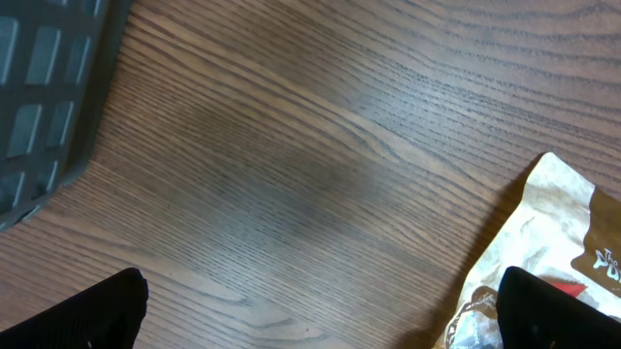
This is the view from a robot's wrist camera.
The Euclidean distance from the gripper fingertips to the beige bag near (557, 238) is 7.0 in.
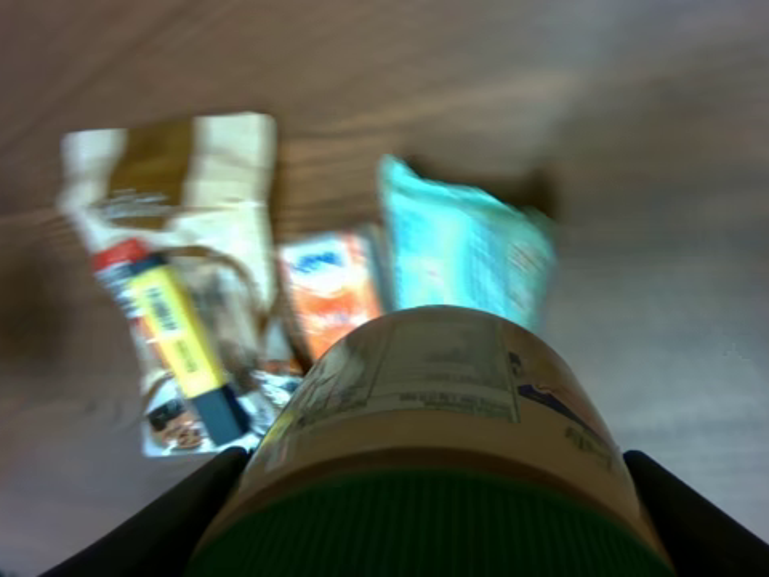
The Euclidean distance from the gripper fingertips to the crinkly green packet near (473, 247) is 5.3 in.
